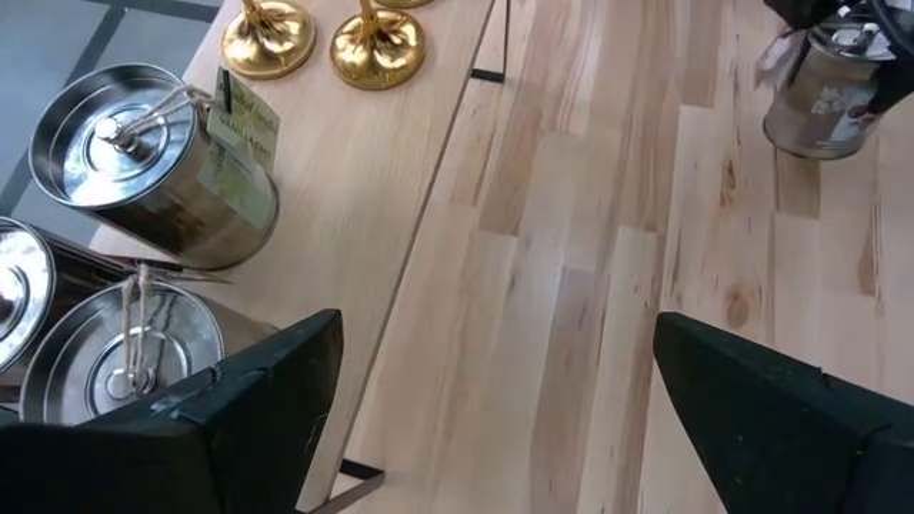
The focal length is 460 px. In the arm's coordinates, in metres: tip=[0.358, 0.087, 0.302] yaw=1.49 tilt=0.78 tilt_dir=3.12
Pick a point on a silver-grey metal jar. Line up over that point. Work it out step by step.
Silver-grey metal jar: at (54, 273)
Going straight down, the gripper lands at: (496, 436)
Gap right in the image ~ -0.178 m
Gap up in the image ~ 0.046 m
Image right, in the arm's axes = (cos(yaw), sin(yaw)) = (cos(1.49), sin(1.49)) = (0.081, 0.997)
Image up, in the arm's axes = (-sin(yaw), cos(yaw)) = (-0.997, 0.081)
Move = gap right * image right + gap up * image up = -0.178 * (0.081, 0.997) + 0.046 * (-0.997, 0.081) = (-0.060, -0.174) m
Target = tip + move = (0.358, 0.087) + (-0.060, -0.174) = (0.298, -0.087) m
Length of the move = sqrt((-0.060)**2 + (-0.174)**2) = 0.184 m
Lined up before moving (within 0.02 m)? 0.184 >= 0.02, so no
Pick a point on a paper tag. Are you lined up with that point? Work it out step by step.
Paper tag: at (246, 129)
Going straight down, the gripper lands at: (496, 436)
Gap right in the image ~ -0.125 m
Gap up in the image ~ 0.134 m
Image right, in the arm's axes = (cos(yaw), sin(yaw)) = (cos(1.49), sin(1.49)) = (0.081, 0.997)
Image up, in the arm's axes = (-sin(yaw), cos(yaw)) = (-0.997, 0.081)
Move = gap right * image right + gap up * image up = -0.125 * (0.081, 0.997) + 0.134 * (-0.997, 0.081) = (-0.144, -0.114) m
Target = tip + move = (0.358, 0.087) + (-0.144, -0.114) = (0.214, -0.027) m
Length of the move = sqrt((-0.144)**2 + (-0.114)**2) = 0.184 m
Lined up (within 0.02 m)? 0.184 >= 0.02, so no
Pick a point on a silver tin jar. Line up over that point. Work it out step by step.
Silver tin jar: at (163, 184)
Going straight down, the gripper lands at: (496, 436)
Gap right in the image ~ -0.141 m
Gap up in the image ~ 0.085 m
Image right, in the arm's axes = (cos(yaw), sin(yaw)) = (cos(1.49), sin(1.49)) = (0.081, 0.997)
Image up, in the arm's axes = (-sin(yaw), cos(yaw)) = (-0.997, 0.081)
Move = gap right * image right + gap up * image up = -0.141 * (0.081, 0.997) + 0.085 * (-0.997, 0.081) = (-0.096, -0.134) m
Target = tip + move = (0.358, 0.087) + (-0.096, -0.134) = (0.262, -0.047) m
Length of the move = sqrt((-0.096)**2 + (-0.134)**2) = 0.165 m
Lined up before moving (within 0.02 m)? 0.165 >= 0.02, so no
